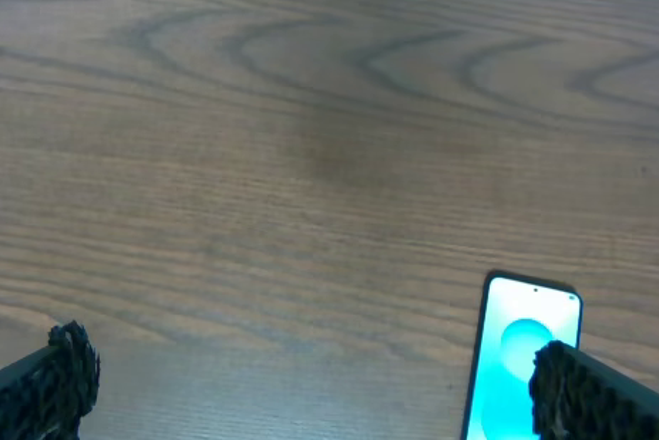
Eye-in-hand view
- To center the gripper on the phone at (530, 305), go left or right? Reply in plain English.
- Looks like right.
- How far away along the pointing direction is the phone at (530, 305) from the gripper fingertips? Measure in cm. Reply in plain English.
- 21.5 centimetres from the fingertips.
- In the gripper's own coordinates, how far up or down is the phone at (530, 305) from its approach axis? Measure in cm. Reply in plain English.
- Shift 15.2 centimetres down.
